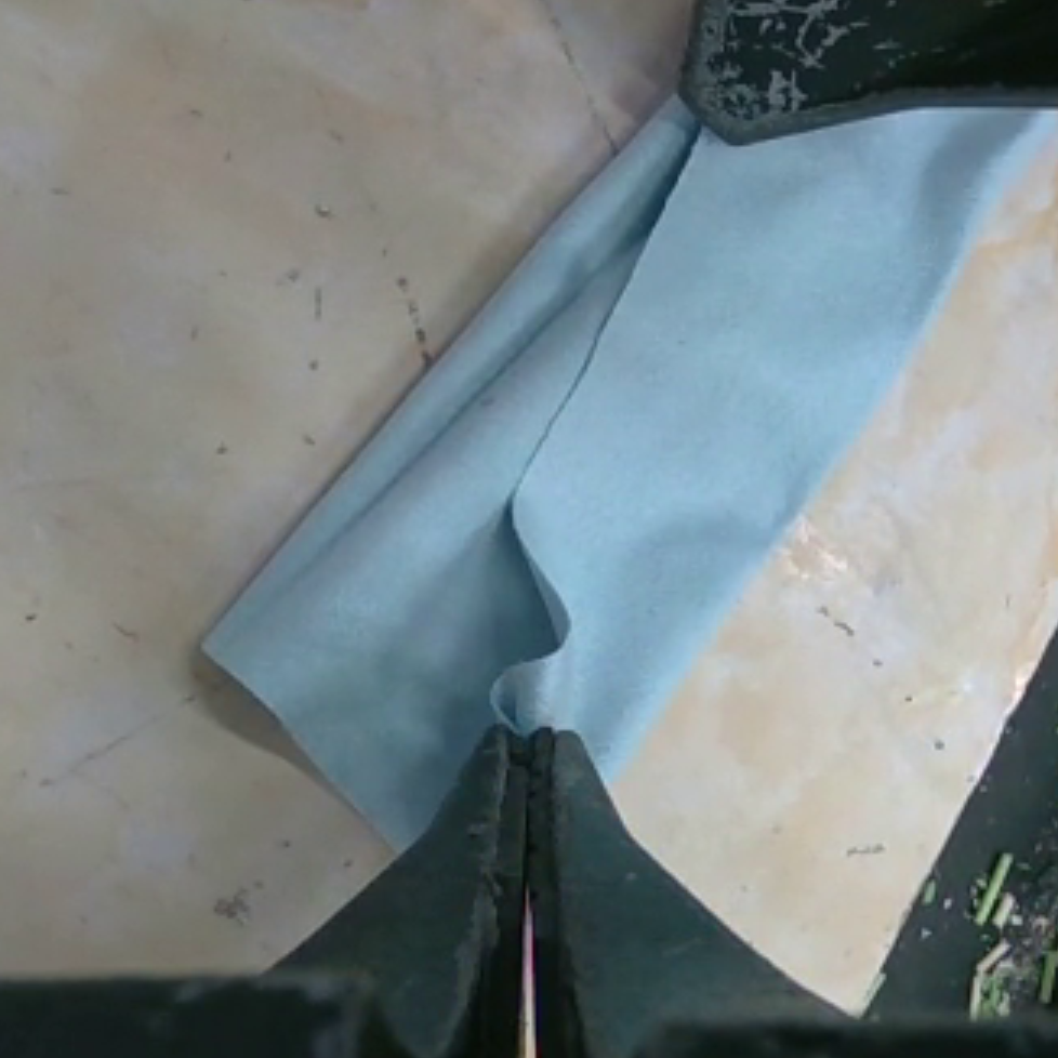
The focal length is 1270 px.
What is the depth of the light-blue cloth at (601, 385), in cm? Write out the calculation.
True span ≈ 5.0 cm
Opposite edges: (495, 298), (781, 533)
Span in the image = √((781 − 495)² + (533 − 298)²) = 370 px
Distance from the camera = focal length × true span ÷ span in the image = 1270 × 5.0 ÷ 370 = 17.2 cm
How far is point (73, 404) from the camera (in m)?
0.149
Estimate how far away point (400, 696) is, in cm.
15.8
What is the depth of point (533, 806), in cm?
12.0
